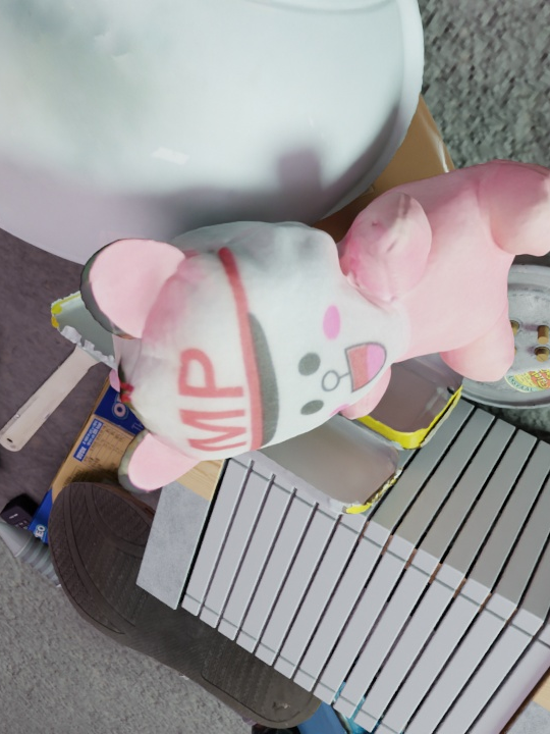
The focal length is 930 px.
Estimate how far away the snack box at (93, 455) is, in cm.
73.6
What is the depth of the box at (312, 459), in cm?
51.6
